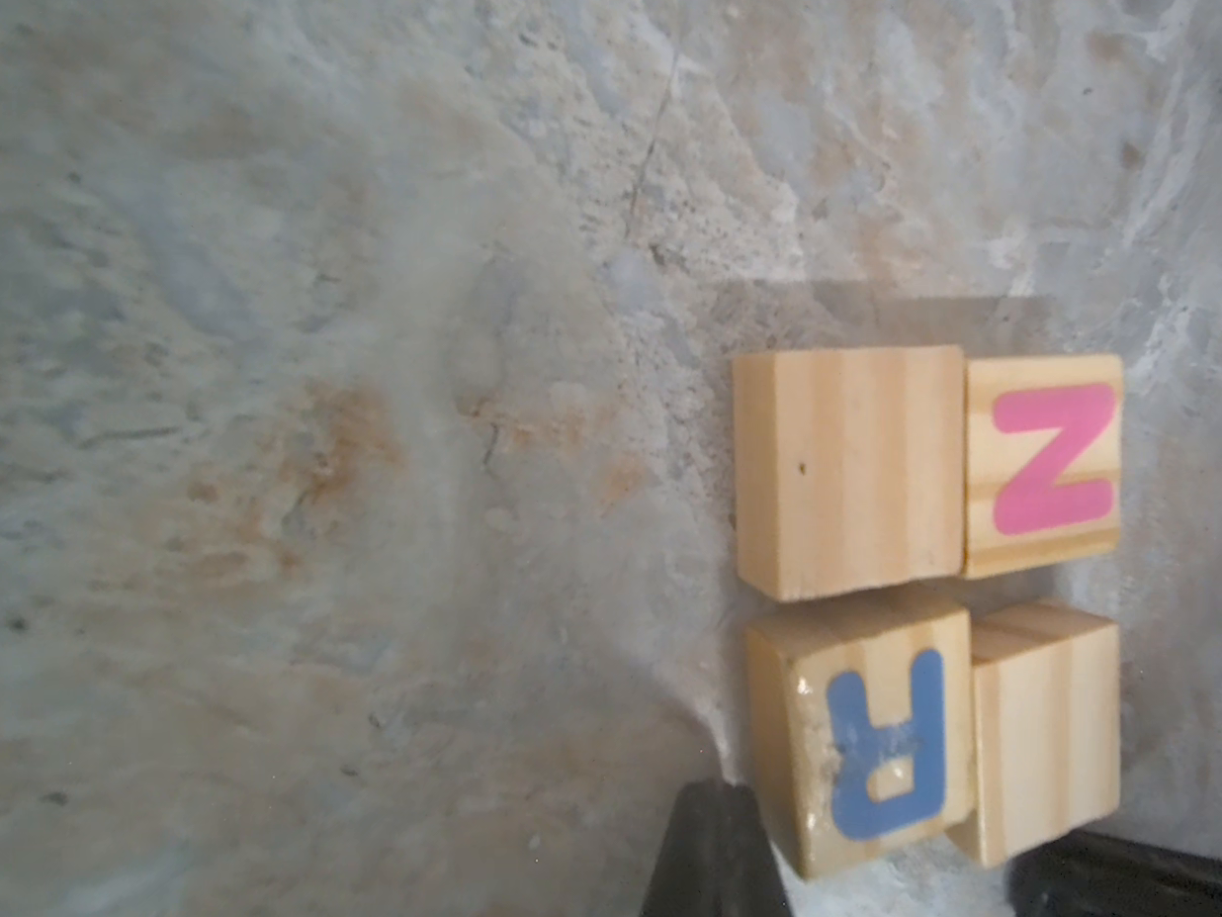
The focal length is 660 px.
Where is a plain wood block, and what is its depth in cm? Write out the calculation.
Pixel: (848, 423)
Endpoints: (847, 350), (852, 589)
Apparent span = sqrt((852 - 847)^2 + (589 - 350)^2) = 239 px
Real span ≈ 3.0 cm
Depth = focal length * real span / apparent span = 660 * 3.0 / 239 = 8.3 cm
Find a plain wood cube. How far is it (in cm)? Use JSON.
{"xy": [1046, 654], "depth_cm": 10.4}
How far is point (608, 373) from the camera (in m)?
0.09
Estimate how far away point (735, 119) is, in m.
0.09
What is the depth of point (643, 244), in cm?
9.0
